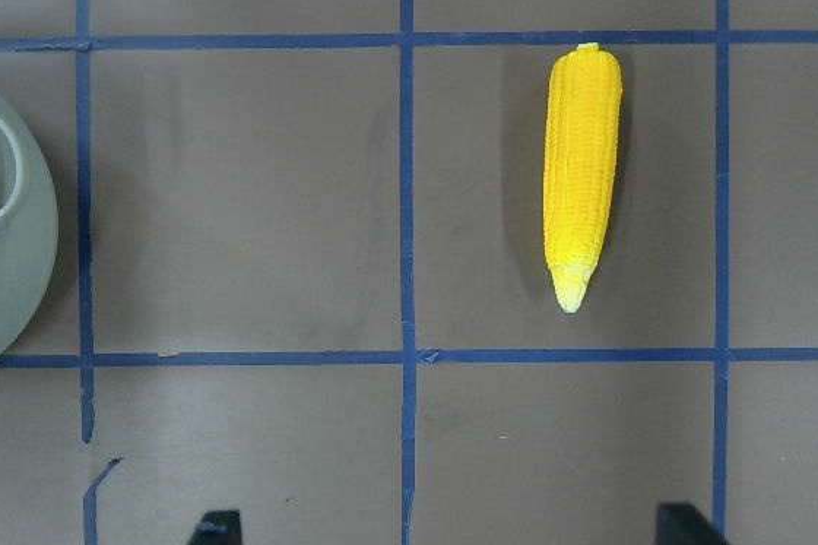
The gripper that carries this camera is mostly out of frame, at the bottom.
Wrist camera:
Does the cob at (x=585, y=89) lie on the left-hand or right-hand side of the gripper?
right

How far into the scene is the cob, counting from the camera?
461 millimetres

The cob relative to the end effector axis, up/down, as seen from the wrist camera?
up 154 millimetres

